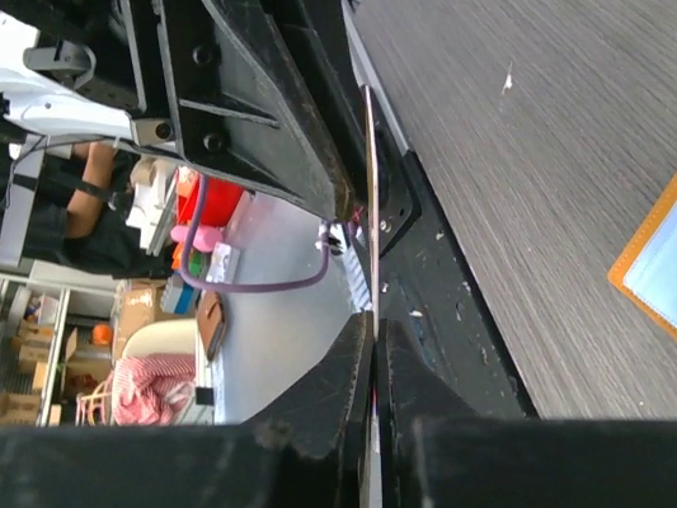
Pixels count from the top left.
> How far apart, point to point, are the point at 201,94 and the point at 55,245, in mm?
Straight line: 1566 millimeters.
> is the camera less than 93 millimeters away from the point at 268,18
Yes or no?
No.
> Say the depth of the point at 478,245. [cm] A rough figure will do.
Roughly 38 centimeters.
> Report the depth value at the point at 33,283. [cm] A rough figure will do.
429 centimeters, roughly.
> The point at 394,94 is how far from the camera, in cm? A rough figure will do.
It's 53 centimeters away.
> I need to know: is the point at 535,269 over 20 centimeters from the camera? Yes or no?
Yes.
